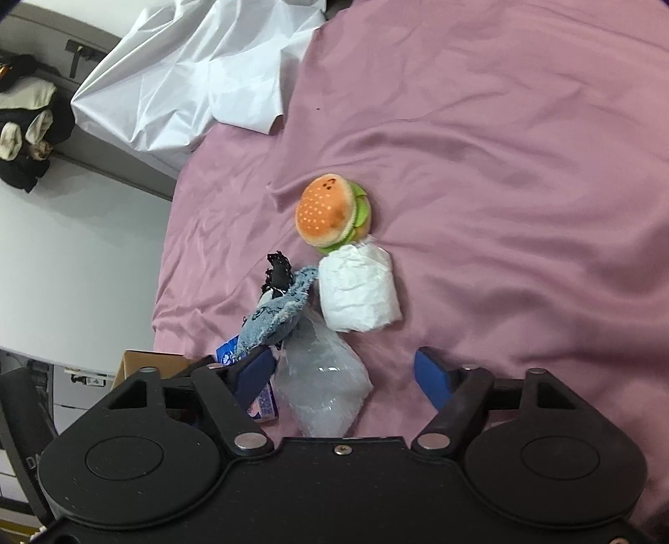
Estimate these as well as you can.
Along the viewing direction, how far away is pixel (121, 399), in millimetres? Roughly 68 millimetres.
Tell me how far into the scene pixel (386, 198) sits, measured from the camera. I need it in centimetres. Roughly 18.4 centimetres from the viewpoint.
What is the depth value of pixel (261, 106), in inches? Pixel (261, 106) sits about 12.4 inches away.
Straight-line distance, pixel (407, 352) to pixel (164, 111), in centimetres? About 62.6 centimetres, straight-line.
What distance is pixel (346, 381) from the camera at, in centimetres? Roughly 13.8 centimetres from the viewpoint.
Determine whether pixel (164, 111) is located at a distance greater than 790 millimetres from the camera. Nope
